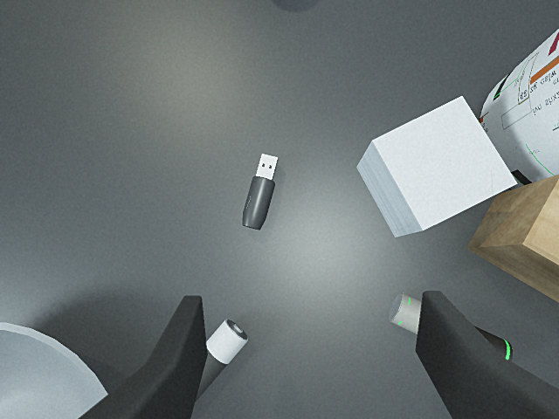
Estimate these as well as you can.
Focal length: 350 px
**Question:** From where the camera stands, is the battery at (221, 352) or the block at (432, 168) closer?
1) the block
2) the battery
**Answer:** 1

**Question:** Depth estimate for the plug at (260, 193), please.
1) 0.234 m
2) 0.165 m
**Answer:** 2

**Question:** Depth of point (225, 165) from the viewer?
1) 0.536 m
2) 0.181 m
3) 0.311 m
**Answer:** 2

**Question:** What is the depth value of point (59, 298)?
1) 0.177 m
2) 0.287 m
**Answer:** 1

